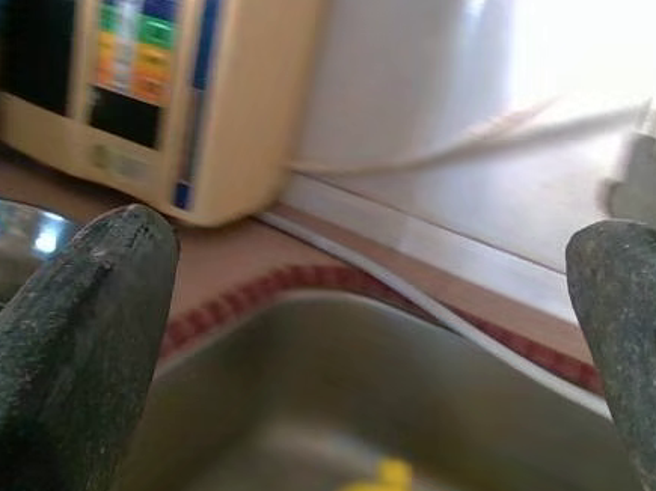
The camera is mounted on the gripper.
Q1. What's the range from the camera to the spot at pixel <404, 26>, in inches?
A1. Approximately 20.0 in.

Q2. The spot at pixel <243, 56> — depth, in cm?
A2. Approximately 40.4 cm.

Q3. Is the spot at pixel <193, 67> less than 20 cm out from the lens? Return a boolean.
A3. False

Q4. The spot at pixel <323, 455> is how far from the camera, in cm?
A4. Approximately 49.3 cm.

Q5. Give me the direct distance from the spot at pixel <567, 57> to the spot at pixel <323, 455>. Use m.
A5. Approximately 0.369 m.

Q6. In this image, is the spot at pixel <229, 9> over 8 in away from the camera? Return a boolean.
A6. True

